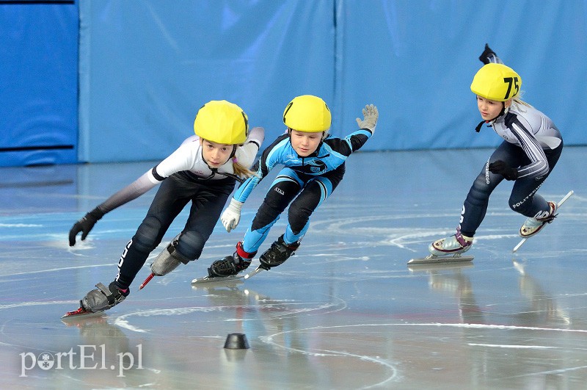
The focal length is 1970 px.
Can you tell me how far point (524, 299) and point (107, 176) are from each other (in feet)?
40.0

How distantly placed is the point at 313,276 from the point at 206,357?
387cm

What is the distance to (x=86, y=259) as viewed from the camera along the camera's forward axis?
1287cm

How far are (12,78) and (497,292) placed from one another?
13416mm

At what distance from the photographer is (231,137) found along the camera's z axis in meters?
9.91

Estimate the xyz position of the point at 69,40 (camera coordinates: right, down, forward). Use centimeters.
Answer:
(-272, -188, 2386)

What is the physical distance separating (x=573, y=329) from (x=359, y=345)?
3.89 ft

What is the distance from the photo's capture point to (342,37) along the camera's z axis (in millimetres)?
27437

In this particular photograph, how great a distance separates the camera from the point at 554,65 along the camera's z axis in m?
30.0

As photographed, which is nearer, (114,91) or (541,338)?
(541,338)

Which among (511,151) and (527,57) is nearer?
(511,151)

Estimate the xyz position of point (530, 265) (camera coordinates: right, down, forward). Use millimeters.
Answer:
(1536, 457, 12758)

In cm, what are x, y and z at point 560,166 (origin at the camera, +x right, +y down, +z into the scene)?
(343, -37, 2522)

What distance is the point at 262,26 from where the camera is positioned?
2628cm

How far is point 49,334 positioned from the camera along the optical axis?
8.93 metres

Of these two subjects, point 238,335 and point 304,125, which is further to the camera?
point 304,125

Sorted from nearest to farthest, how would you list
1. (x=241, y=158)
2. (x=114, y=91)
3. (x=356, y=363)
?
(x=356, y=363) < (x=241, y=158) < (x=114, y=91)

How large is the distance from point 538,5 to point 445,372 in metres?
22.2

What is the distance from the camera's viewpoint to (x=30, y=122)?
23.8 m

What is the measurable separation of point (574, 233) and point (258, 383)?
8286 millimetres

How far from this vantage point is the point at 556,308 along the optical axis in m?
10.1

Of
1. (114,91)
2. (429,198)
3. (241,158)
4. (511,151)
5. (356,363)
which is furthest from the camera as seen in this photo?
(114,91)

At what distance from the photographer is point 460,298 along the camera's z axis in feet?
35.2
